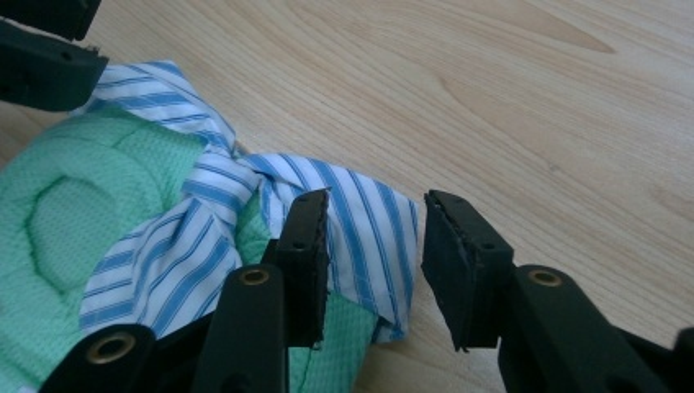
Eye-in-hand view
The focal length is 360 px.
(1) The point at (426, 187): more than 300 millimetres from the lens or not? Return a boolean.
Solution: false
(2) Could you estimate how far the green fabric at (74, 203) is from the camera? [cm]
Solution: 13.8
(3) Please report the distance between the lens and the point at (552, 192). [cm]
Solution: 13.3
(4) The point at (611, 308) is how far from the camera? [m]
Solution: 0.119
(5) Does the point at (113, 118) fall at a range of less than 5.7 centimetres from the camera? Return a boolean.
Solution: false
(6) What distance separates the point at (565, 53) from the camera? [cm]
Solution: 15.1
